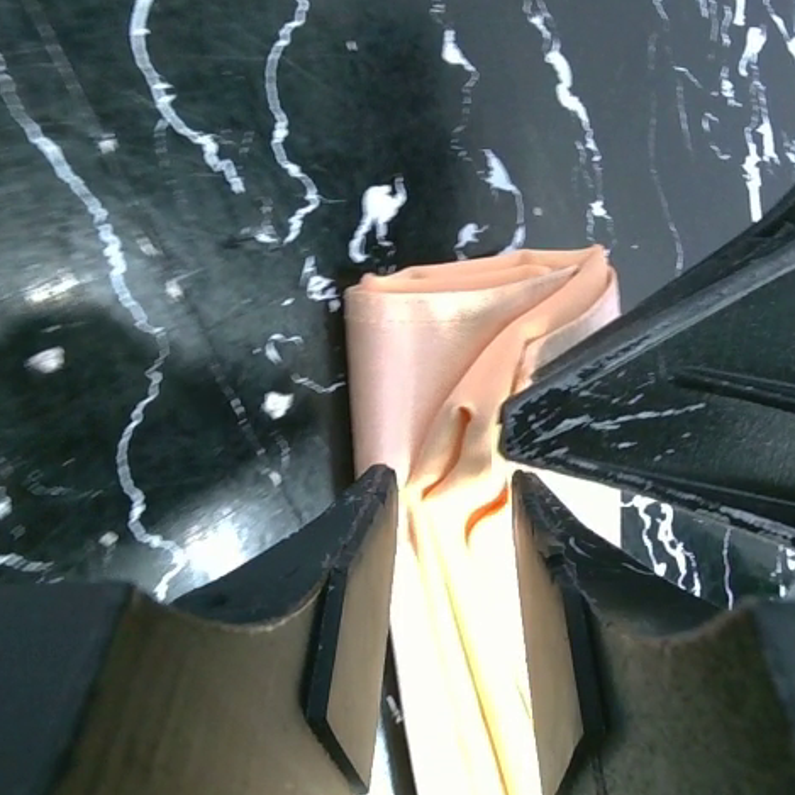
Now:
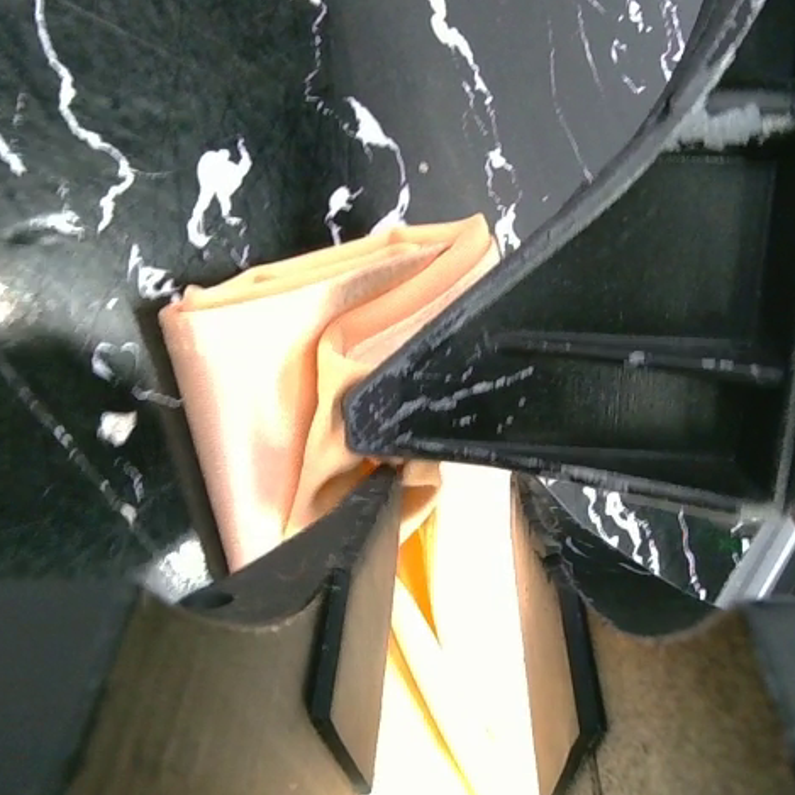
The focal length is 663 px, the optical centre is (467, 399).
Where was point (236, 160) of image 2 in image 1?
[393, 194]
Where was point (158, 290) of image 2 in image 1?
[322, 295]
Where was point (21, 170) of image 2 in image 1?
[240, 190]
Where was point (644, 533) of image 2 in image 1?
[690, 563]
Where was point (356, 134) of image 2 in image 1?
[487, 180]
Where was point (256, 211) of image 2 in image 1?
[404, 237]
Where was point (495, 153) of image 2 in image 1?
[597, 204]
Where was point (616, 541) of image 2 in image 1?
[664, 568]
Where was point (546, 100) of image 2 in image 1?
[644, 161]
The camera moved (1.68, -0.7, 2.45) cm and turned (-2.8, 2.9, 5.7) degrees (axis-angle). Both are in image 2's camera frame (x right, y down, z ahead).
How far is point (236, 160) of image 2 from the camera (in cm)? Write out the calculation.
Same point in image 1: (393, 194)
Lens distortion: small
Without the rotation = (393, 194) rotated by (2.8, -2.9, -5.7) degrees = (335, 167)
Shift in x = 335 − 236 = 99 px
Pixels from centre = 335 − 467 = -132 px
Depth = (focal length × move right − pixels from centre × move ahead) / shift = (663 × 1.68 − (-132) × 2.45) / 99 = (1113.84 − (-323.4)) / 99 = 1437.24 / 99 = 14.5 cm
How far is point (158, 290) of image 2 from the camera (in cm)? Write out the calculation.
Same point in image 1: (322, 295)
Lens distortion: small
Without the rotation = (322, 295) rotated by (2.8, -2.9, -5.7) degrees = (274, 277)
Shift in x = 274 − 158 = 116 px
Pixels from centre = 274 − 467 = -193 px
Depth = (focal length × move right − pixels from centre × move ahead) / shift = (663 × 1.68 − (-193) × 2.45) / 116 = (1113.84 − (-472.85)) / 116 = 1586.69 / 116 = 13.7 cm
